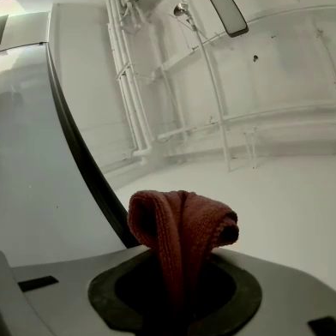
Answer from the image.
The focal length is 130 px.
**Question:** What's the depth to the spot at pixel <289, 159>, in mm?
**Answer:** 1277 mm or so.

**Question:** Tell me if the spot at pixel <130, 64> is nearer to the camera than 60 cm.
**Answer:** No

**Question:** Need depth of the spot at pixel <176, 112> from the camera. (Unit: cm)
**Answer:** Approximately 223.2 cm.

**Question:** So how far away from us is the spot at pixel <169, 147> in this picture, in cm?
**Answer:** That's 236.9 cm.

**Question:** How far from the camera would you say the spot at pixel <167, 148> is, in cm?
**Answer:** It's roughly 241.5 cm from the lens.

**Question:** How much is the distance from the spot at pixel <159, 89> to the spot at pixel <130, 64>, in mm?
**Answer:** Looks like 918 mm.

